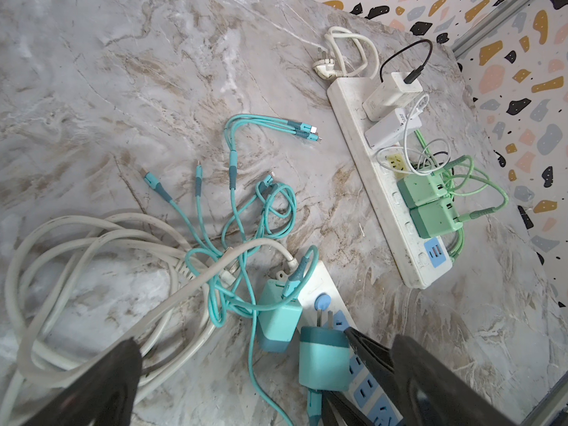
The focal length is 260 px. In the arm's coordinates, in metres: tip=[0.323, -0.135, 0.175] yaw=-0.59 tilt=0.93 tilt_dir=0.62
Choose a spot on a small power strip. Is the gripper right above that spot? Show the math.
Small power strip: at (368, 396)
Spot straight below the gripper: (190, 329)
Offset right in the image ≈ 0.172 m
Offset up in the image ≈ -0.058 m
Image right, in the arm's axes = (cos(yaw), sin(yaw)) = (cos(-0.59), sin(-0.59)) = (0.831, -0.556)
Image up, in the arm's axes = (-sin(yaw), cos(yaw)) = (0.556, 0.831)
Move = offset right * image right + offset up * image up = 0.172 * (0.831, -0.556) + (-0.058) * (0.556, 0.831) = (0.111, -0.144) m
Target = tip + move = (0.323, -0.135) + (0.111, -0.144) = (0.434, -0.279) m
Length of the move = sqrt(0.111^2 + (-0.144)^2) = 0.182 m
Lined up (within 0.02 m)? 0.182 >= 0.02, so no
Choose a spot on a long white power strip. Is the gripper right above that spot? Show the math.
Long white power strip: at (423, 262)
Spot straight below the gripper: (190, 329)
Offset right in the image ≈ 0.290 m
Offset up in the image ≈ 0.072 m
Image right, in the arm's axes = (cos(yaw), sin(yaw)) = (cos(-0.59), sin(-0.59)) = (0.831, -0.556)
Image up, in the arm's axes = (-sin(yaw), cos(yaw)) = (0.556, 0.831)
Move = offset right * image right + offset up * image up = 0.290 * (0.831, -0.556) + 0.072 * (0.556, 0.831) = (0.281, -0.101) m
Target = tip + move = (0.323, -0.135) + (0.281, -0.101) = (0.604, -0.236) m
Length of the move = sqrt(0.281^2 + (-0.101)^2) = 0.299 m
Lined up (within 0.02 m)? 0.299 >= 0.02, so no
